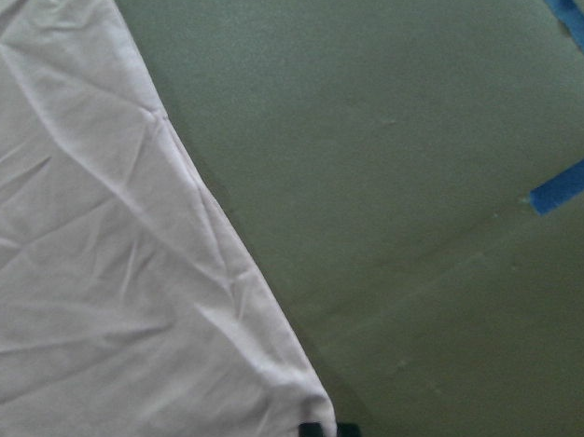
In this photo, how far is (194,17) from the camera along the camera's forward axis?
0.179m

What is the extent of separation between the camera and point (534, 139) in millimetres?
168

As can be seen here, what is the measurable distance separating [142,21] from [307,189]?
3.90 inches

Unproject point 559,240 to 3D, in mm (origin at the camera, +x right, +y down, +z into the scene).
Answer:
(100, 8, 162)

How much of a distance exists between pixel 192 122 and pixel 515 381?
155mm

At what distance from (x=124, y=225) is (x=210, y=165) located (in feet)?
0.131

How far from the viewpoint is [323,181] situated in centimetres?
16.7

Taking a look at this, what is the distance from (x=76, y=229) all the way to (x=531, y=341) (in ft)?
0.569

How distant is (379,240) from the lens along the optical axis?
0.534 ft

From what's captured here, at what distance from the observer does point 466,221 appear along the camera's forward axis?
0.163 m

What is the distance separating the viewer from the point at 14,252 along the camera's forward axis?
0.164 m

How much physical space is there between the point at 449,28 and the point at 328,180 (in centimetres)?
8.1

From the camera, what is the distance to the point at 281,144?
0.169 meters

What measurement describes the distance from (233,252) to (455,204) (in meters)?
0.086

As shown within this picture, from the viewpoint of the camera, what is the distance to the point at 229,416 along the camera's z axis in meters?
0.153

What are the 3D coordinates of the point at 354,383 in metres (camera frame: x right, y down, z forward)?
(0.023, 0.059, 0.155)

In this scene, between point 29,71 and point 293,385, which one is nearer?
point 293,385

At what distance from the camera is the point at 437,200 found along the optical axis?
0.165 meters

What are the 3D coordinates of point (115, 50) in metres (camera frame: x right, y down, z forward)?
(-0.072, -0.068, 0.175)
